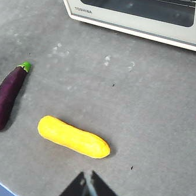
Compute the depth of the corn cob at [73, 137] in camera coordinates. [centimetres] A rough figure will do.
The camera is 41 cm from the corn cob at [73, 137].
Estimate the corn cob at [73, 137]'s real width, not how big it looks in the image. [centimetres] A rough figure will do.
Just about 3 cm.
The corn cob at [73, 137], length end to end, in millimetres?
Roughly 130 mm at its longest.
